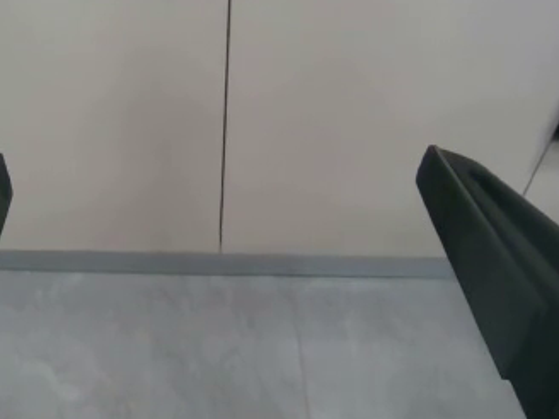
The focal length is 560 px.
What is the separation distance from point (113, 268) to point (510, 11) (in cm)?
71.2

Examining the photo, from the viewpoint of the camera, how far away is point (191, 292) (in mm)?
970

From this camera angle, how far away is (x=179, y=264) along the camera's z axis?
98.9 centimetres

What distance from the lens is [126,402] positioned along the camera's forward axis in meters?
0.82

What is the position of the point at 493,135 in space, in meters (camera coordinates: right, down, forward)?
(0.274, -0.099, 0.785)

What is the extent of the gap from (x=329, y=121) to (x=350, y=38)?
0.387ft

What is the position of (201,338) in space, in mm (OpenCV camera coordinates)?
(-130, 212, 918)

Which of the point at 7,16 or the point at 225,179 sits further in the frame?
the point at 225,179

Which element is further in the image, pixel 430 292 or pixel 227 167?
pixel 430 292

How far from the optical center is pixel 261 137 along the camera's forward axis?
0.74 metres

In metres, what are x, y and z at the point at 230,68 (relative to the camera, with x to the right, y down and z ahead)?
(-0.060, -0.170, 0.665)

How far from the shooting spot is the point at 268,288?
998mm

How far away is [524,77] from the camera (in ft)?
2.38

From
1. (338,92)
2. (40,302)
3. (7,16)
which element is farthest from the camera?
(40,302)

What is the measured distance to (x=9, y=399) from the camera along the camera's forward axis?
79.1 cm

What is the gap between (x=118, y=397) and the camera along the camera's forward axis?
825 mm

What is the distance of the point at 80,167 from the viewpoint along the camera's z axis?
0.74 m

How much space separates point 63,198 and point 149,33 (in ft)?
0.97

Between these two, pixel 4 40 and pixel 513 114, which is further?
pixel 513 114

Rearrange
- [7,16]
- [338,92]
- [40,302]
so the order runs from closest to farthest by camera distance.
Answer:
1. [7,16]
2. [338,92]
3. [40,302]

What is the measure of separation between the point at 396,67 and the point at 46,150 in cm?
46.0

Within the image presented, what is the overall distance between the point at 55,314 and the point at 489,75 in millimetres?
740

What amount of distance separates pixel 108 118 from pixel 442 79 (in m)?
0.42
